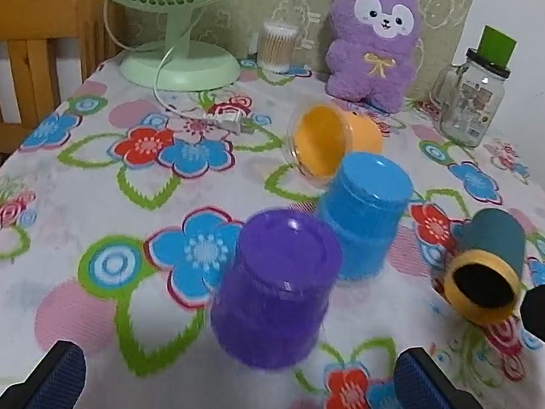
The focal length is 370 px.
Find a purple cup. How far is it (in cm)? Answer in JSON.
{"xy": [274, 288], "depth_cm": 16.8}
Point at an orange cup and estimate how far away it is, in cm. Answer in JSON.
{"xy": [334, 138], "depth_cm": 33.6}
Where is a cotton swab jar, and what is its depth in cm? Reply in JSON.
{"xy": [279, 44], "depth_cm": 51.3}
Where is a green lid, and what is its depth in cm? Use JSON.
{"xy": [496, 47], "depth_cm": 37.5}
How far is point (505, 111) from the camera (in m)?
0.562
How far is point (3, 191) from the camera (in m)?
0.291
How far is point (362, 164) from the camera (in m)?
0.238
